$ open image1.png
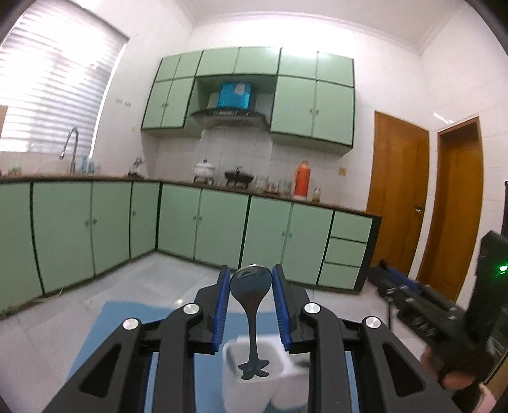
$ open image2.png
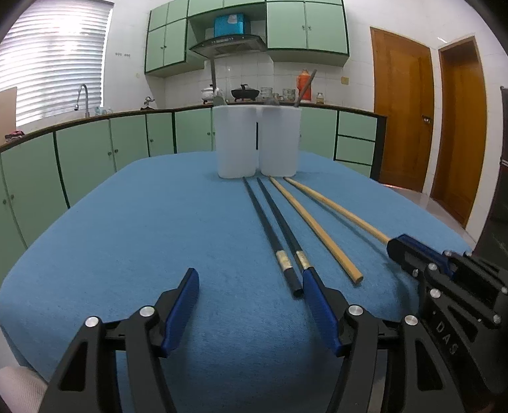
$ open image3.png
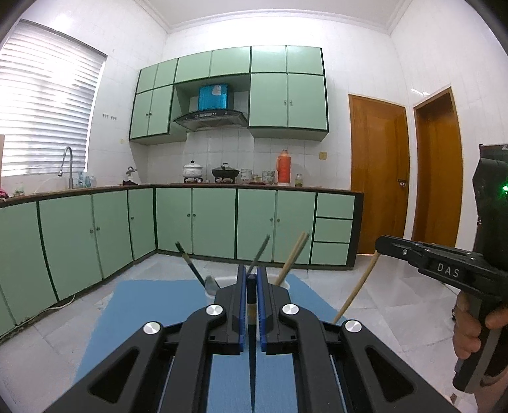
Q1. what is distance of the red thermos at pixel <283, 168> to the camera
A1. 6.0 ft.

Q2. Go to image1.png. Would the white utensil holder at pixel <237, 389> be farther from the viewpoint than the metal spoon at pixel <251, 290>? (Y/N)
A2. Y.

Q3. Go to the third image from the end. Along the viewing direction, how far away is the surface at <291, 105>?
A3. 5.6 ft.

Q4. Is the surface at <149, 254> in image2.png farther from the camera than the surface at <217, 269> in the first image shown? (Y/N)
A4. N.

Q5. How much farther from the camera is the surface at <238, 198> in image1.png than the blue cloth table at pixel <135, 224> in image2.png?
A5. 5.1 ft.

